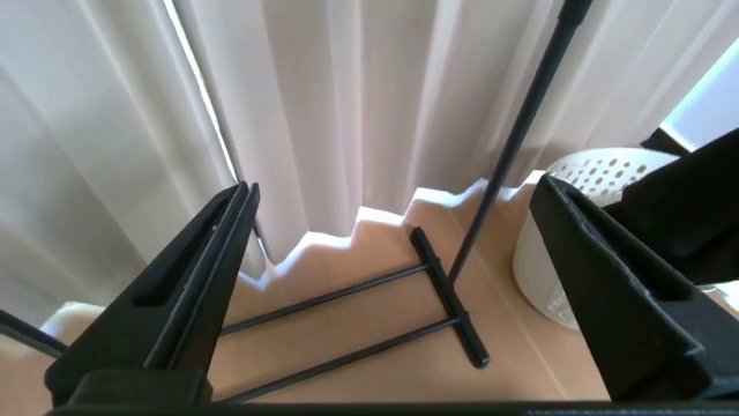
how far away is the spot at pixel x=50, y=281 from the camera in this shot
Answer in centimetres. 83.3 centimetres
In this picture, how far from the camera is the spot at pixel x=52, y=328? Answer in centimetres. 94.2 centimetres
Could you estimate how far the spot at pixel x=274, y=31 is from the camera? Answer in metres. 0.605 metres
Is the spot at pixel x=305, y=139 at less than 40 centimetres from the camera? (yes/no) no
